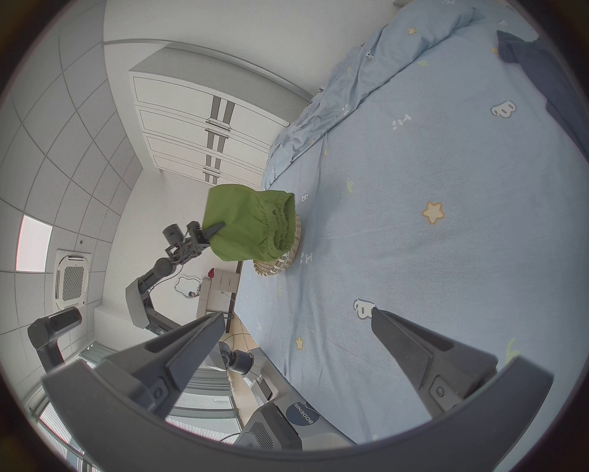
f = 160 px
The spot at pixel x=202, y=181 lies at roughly 7.1 feet from the camera.
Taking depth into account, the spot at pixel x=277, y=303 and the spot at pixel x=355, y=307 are 1.1 feet apart.
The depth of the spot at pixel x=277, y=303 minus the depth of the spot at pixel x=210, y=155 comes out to -3.4 feet.
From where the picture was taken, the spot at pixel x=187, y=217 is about 9.6 feet away.
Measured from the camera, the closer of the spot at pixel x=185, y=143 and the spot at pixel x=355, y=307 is the spot at pixel x=355, y=307.
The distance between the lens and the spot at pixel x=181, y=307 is 8.8 feet.
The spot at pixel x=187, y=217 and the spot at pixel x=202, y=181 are 3.9 feet apart.
